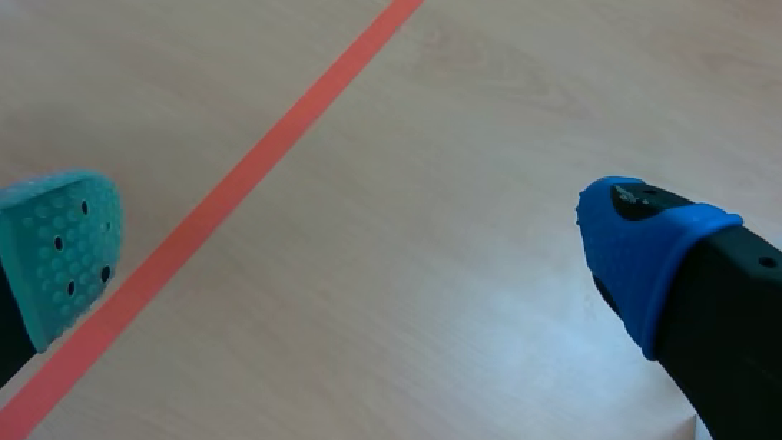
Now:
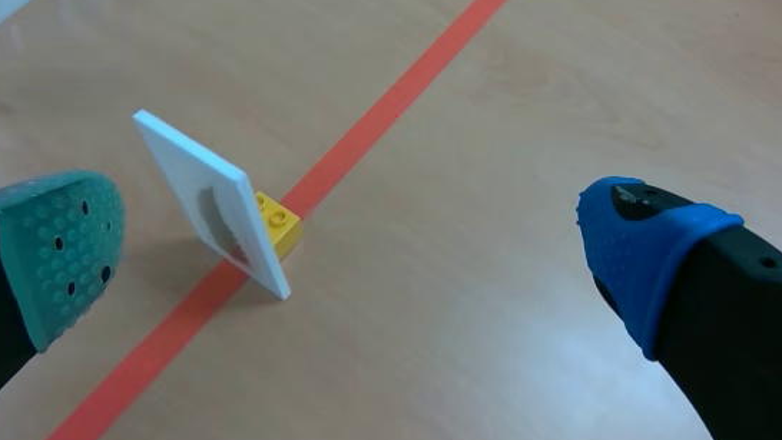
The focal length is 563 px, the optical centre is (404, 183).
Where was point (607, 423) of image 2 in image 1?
[538, 368]
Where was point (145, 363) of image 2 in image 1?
[95, 336]
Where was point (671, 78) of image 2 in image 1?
[595, 53]
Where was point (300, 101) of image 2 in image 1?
[242, 81]
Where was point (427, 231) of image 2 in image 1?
[368, 201]
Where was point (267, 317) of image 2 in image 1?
[215, 287]
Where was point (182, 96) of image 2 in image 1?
[124, 79]
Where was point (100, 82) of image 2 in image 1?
[39, 66]
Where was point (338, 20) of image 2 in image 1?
[279, 3]
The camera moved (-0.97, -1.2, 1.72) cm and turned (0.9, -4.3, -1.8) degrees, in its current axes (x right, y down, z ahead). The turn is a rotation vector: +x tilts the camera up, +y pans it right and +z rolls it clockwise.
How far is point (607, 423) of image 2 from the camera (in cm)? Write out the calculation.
In image 1: (538, 368)
Lens distortion: small
Without the rotation = (538, 368) rotated by (-0.9, 4.3, 1.8) degrees = (578, 387)
Shift in y = 387 − 423 = -36 px
Pixels from centre = 387 − 183 = 204 px
Depth = (focal length × move down − pixels from centre × move ahead) ÷ shift = (563 × (-1.2) − 204 × 1.72) ÷ (-36) = (-675.6 − 350.88) ÷ (-36) = -1026.48 ÷ (-36) = 28.5 cm
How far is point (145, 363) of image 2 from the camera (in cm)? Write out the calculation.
In image 1: (95, 336)
Lens distortion: small
Without the rotation = (95, 336) rotated by (-0.9, 4.3, 1.8) degrees = (142, 331)
Shift in y = 331 − 363 = -32 px
Pixels from centre = 331 − 183 = 148 px
Depth = (focal length × move down − pixels from centre × move ahead) ÷ shift = (563 × (-1.2) − 148 × 1.72) ÷ (-32) = (-675.6 − 254.56) ÷ (-32) = -930.16 ÷ (-32) = 29.1 cm
